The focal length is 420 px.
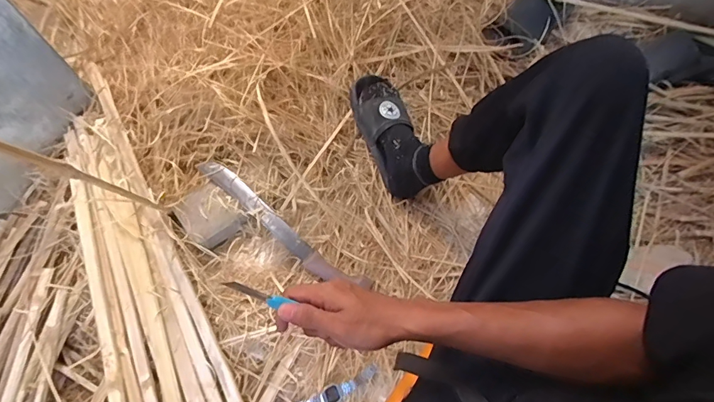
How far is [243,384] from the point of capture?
0.733m

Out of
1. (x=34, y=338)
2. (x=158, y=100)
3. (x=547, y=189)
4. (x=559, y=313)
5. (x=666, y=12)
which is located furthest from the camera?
(x=666, y=12)

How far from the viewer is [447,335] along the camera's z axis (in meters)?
0.397

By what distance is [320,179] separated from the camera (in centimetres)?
84.5

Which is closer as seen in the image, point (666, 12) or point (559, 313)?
point (559, 313)

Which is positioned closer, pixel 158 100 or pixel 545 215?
pixel 545 215

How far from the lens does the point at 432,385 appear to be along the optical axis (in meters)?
0.434

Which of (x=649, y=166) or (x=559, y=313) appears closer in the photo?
(x=559, y=313)

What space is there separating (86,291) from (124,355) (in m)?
0.138

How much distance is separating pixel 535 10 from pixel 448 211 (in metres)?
0.513

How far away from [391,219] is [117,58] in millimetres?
713

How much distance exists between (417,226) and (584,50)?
462 mm

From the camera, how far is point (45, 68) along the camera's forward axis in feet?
2.589

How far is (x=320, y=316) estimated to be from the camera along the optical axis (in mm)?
397

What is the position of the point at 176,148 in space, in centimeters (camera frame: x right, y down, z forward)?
(-36.6, -10.7, 85.8)

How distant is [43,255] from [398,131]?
2.302 ft

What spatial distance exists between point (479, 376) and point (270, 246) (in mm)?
510

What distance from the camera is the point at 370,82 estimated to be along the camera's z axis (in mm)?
833

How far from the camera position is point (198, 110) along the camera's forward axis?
2.785 feet

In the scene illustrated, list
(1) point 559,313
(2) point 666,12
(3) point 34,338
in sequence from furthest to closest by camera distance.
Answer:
(2) point 666,12, (3) point 34,338, (1) point 559,313

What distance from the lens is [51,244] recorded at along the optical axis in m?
0.791

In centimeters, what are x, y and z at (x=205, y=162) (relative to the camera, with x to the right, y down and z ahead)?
(-30.2, -7.7, 83.9)

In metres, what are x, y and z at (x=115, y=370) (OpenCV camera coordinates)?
(-0.408, 0.286, 0.713)
